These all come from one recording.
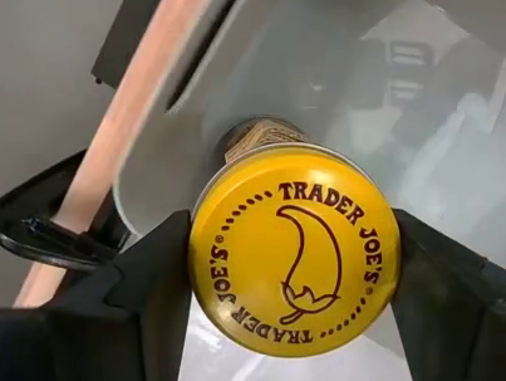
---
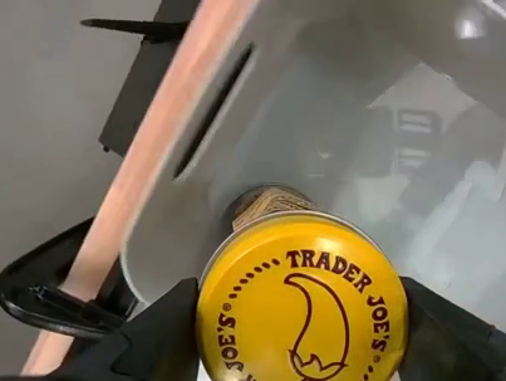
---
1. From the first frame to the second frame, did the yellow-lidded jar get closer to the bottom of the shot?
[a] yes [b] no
a
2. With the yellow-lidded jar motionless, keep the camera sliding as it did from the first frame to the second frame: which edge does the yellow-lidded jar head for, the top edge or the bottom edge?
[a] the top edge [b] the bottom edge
b
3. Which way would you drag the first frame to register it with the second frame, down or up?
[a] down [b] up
a
